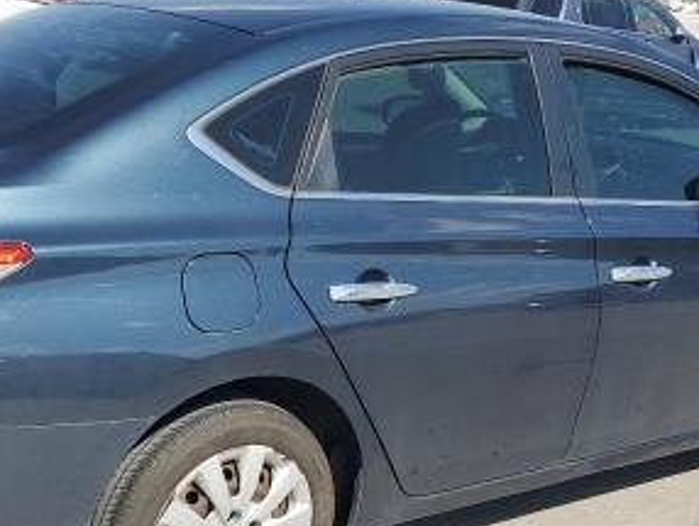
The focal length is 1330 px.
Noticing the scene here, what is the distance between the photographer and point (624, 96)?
414cm

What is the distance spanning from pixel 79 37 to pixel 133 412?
1.22 m

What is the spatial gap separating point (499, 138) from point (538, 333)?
0.56 metres

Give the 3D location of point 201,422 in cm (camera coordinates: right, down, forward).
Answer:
(-35, 37, 308)

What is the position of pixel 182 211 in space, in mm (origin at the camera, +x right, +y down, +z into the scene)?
(-382, -116, 3033)

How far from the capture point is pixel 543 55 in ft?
12.8

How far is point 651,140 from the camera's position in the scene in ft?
13.8

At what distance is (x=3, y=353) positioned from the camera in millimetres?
2737

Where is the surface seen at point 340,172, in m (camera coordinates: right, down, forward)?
(-0.02, -0.23, 3.38)

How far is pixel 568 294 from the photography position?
3784mm

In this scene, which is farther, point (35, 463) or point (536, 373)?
point (536, 373)

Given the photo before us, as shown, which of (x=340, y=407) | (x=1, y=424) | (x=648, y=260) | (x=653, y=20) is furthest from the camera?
(x=653, y=20)

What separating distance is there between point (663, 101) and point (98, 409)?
7.31ft

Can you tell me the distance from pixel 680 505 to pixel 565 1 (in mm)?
10703

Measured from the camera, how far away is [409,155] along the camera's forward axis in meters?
3.57

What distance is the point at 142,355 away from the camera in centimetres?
291

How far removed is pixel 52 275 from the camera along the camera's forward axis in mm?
2821

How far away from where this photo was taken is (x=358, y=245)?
3.32m

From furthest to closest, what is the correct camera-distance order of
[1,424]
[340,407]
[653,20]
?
1. [653,20]
2. [340,407]
3. [1,424]

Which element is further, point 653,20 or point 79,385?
point 653,20

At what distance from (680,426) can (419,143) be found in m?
1.43

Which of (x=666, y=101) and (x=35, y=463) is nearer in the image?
(x=35, y=463)

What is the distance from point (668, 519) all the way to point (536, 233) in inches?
53.4
